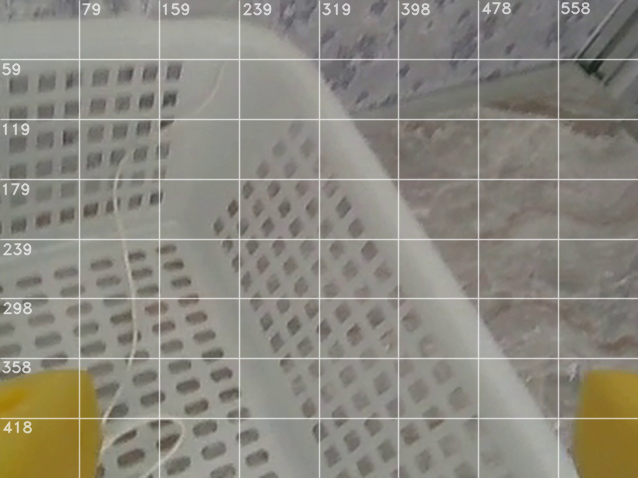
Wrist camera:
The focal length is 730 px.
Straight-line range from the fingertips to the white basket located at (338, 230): 19.6cm.
